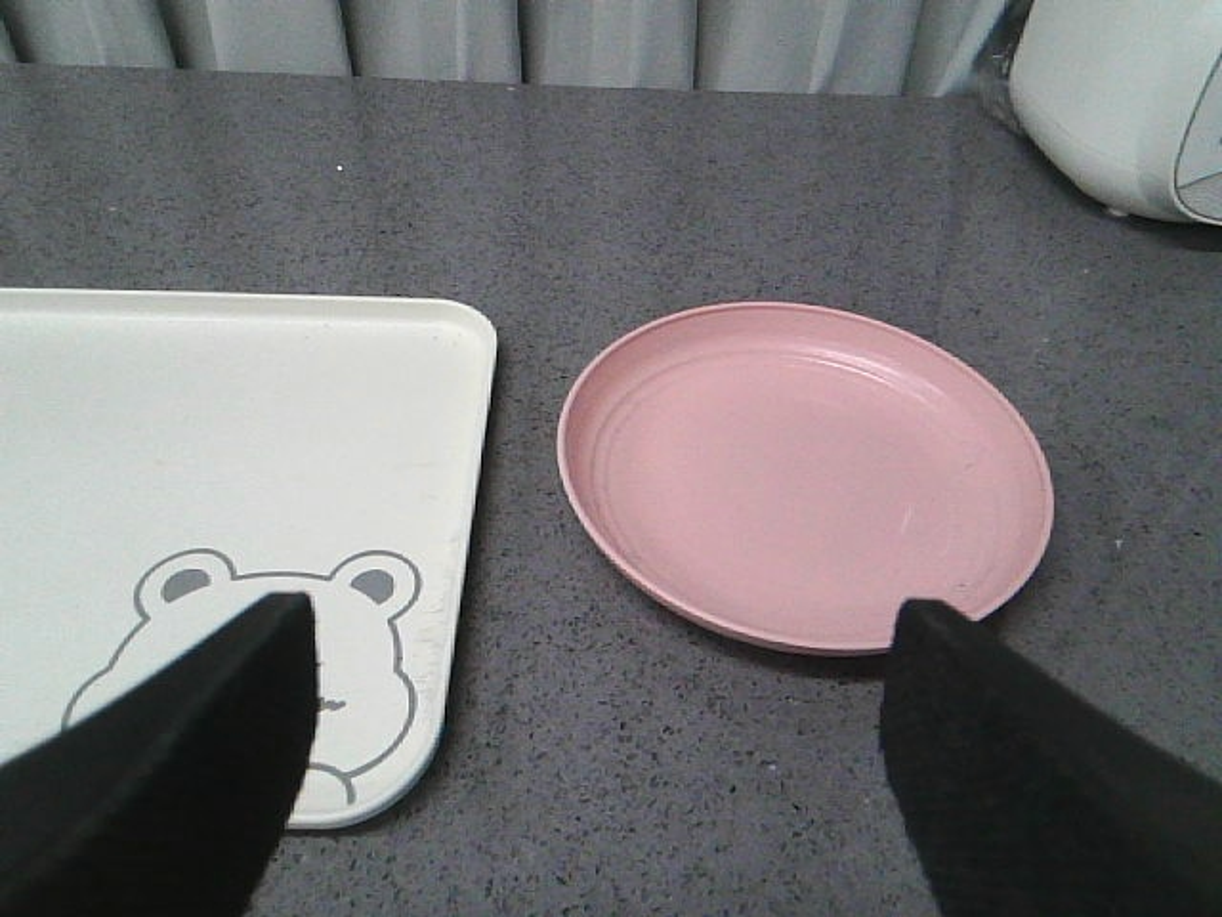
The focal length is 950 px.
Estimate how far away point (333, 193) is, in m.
0.587
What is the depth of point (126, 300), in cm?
47.7
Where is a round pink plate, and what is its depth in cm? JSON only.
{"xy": [791, 469], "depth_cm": 41.2}
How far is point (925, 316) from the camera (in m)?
0.509
